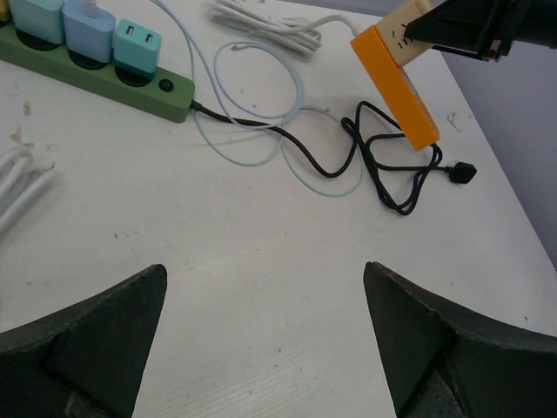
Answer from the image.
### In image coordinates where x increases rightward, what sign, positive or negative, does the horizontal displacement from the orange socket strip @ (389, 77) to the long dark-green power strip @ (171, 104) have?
negative

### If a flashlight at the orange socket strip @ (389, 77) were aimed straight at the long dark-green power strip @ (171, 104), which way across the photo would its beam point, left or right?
left

